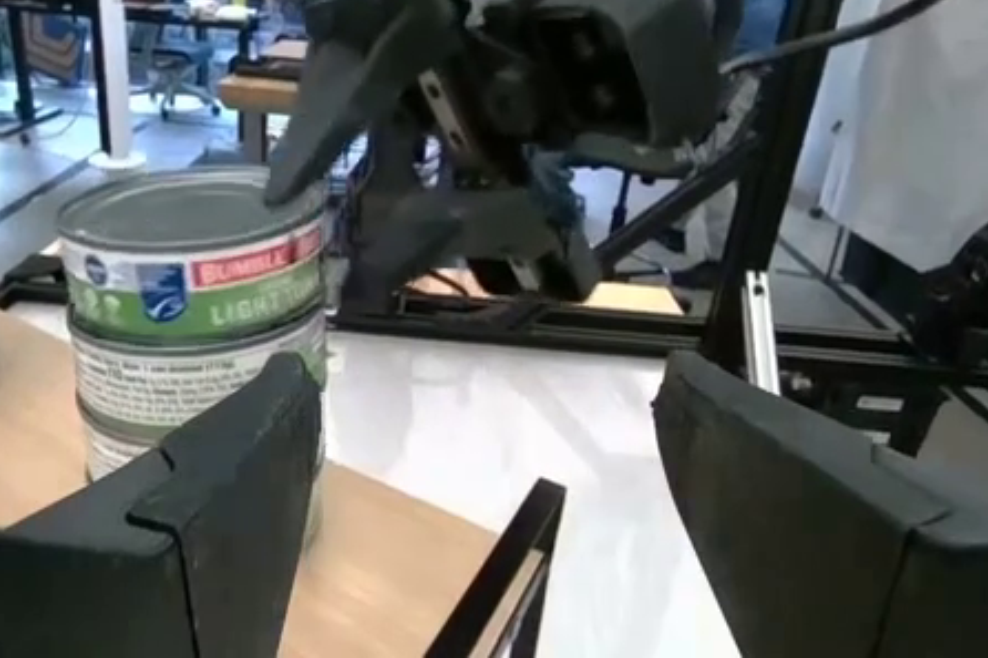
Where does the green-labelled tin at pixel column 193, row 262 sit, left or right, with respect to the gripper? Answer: left
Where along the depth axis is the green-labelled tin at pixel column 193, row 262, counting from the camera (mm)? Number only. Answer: 198
